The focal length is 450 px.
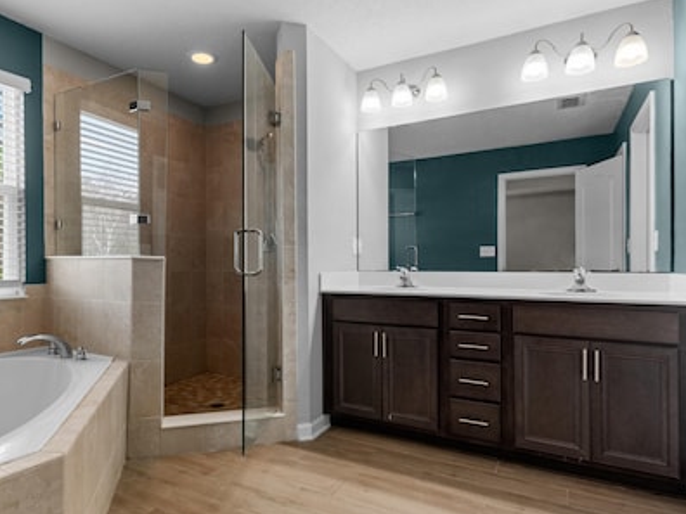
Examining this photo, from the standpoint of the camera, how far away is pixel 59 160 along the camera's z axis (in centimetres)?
259

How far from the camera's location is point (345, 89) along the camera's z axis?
3091 millimetres

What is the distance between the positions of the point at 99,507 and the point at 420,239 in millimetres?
2286

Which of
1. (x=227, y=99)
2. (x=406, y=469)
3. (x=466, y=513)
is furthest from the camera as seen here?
(x=227, y=99)

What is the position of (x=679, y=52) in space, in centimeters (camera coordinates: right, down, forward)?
(159, -98, 233)

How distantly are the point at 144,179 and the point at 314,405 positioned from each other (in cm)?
175

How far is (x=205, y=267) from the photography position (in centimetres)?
377

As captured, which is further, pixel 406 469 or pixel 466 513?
pixel 406 469

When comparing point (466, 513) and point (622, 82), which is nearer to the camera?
point (466, 513)

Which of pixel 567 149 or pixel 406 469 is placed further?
pixel 567 149

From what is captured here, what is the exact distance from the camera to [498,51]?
285cm

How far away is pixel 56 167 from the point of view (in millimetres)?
2586

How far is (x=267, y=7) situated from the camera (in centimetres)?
244

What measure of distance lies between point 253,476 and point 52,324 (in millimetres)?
1528

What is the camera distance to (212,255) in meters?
3.80

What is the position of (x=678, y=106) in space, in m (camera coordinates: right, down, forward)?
(1.57, -0.71, 2.30)

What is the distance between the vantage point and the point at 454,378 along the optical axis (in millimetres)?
2384

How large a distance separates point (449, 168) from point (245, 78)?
1435mm

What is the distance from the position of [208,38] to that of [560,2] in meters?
1.99

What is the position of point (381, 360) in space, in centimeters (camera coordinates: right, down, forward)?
(21, 59, 256)

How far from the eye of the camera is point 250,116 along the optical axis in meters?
2.26

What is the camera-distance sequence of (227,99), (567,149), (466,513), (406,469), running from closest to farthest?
(466,513)
(406,469)
(567,149)
(227,99)

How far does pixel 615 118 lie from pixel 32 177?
3.30m
